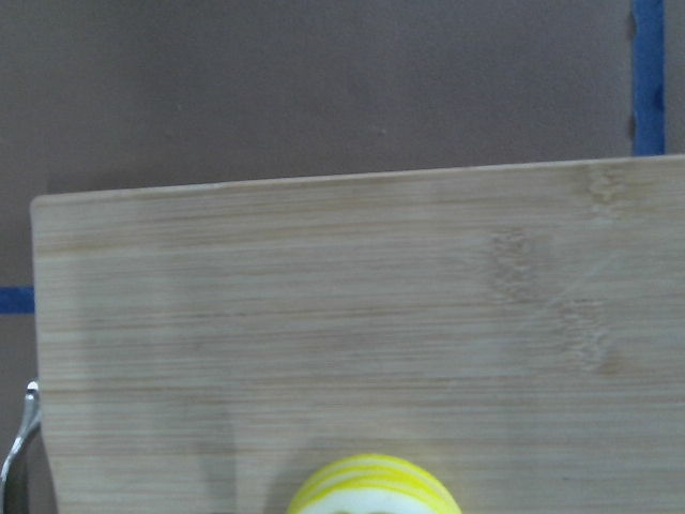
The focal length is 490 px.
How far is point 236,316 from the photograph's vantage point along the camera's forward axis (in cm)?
16.7

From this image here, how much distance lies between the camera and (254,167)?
0.591 ft

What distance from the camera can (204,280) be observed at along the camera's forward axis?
16.8cm

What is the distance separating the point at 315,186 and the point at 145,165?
2.63 inches

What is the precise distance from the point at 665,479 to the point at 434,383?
0.079m

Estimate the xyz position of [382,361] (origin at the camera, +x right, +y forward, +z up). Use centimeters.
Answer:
(1.3, 16.3, -3.5)

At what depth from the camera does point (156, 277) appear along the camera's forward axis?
169mm

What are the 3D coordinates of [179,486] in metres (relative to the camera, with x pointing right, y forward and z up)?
(-0.056, 0.170, -0.079)

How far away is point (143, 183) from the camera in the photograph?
18.3 centimetres

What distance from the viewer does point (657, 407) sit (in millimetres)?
157

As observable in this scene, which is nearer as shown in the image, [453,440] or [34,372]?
[453,440]

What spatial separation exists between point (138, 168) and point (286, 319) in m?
0.079

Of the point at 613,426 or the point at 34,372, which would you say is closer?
the point at 613,426

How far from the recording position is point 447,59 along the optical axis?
0.568ft

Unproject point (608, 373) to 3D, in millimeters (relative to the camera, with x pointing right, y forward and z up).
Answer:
(84, 158, -38)

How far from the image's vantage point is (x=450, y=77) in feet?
0.570

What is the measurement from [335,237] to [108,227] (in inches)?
3.09

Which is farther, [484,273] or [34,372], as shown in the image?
[34,372]

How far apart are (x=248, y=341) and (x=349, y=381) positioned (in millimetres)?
36

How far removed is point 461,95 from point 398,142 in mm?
27

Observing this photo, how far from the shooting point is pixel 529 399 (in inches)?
6.30
